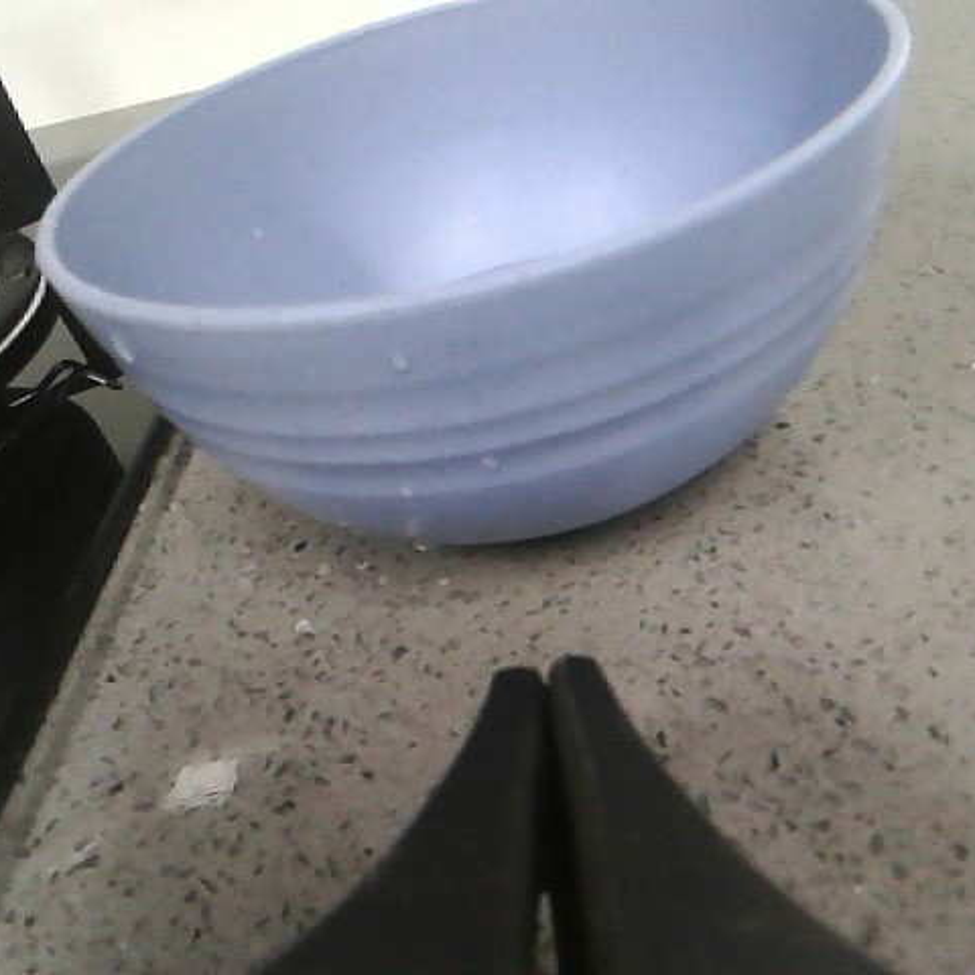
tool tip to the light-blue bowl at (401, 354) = 2.0 in
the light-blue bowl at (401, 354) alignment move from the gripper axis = 0.7 in left / 1.6 in up
